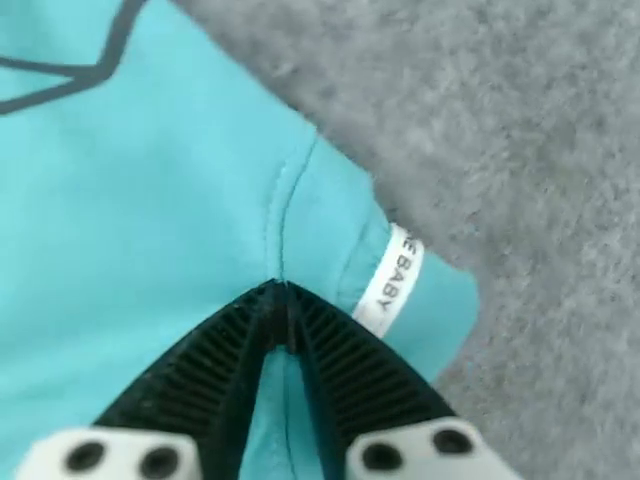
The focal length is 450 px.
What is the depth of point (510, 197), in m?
0.140
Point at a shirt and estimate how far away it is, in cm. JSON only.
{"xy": [150, 200], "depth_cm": 11.3}
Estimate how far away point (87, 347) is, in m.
0.116
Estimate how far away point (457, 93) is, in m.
0.130
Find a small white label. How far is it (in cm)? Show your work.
Location: (390, 281)
Opposite edges: (374, 274), (411, 290)
Span in the image = sqrt((411 - 374)^2 + (290 - 274)^2) = 40 px
Real span: about 1.2 cm
Distance from the camera = focal length * real span / span in the image = 450 * 1.2 / 40 = 13.5 cm
